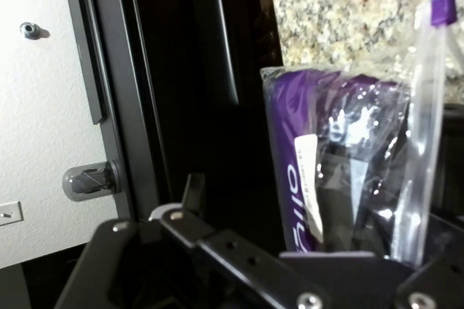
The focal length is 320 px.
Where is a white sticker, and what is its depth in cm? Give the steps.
Pixel: (305, 141)
Endpoints: (305, 135), (311, 233)
Apparent size = sqrt((311 - 305)^2 + (233 - 135)^2) = 98 px
Real size: about 5.5 cm
Depth = focal length * real size / apparent size = 320 * 5.5 / 98 = 18.0 cm
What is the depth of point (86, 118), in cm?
122.0
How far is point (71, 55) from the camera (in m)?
1.203
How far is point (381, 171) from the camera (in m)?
0.135
